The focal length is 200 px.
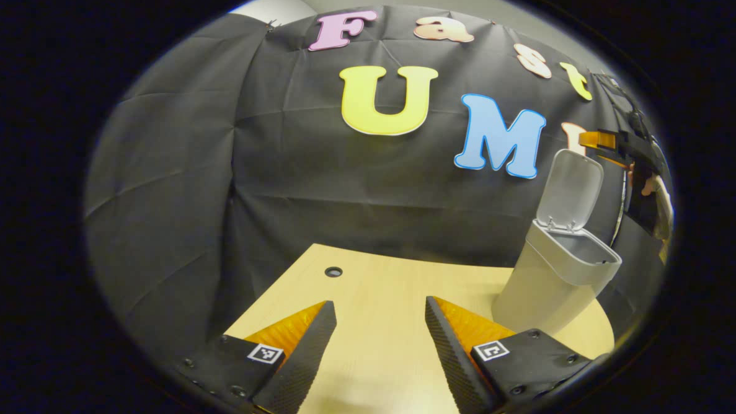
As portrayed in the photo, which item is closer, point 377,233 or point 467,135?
point 467,135

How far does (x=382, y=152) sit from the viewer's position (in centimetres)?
66.6

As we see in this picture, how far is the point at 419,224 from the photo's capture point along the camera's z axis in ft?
2.343

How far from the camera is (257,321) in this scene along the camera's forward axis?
0.339 m

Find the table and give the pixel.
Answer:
(380, 360)

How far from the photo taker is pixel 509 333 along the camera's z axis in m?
0.063

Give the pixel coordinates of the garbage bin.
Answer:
[549,285]

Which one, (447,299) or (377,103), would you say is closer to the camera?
(447,299)

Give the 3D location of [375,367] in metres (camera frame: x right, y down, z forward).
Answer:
(0.010, 0.356, 0.265)

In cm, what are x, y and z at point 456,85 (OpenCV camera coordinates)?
(31.4, -50.9, 53.9)

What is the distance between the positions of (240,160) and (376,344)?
3.112ft

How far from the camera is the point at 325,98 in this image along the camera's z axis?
2.099 feet

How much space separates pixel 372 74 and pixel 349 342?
36.47 inches

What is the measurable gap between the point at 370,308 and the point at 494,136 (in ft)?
2.471

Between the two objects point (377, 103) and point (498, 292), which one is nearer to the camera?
point (498, 292)

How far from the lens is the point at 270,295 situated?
1.442ft

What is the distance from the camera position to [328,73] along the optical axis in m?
0.606

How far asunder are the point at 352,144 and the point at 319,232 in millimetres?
416

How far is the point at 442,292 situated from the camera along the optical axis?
505 millimetres
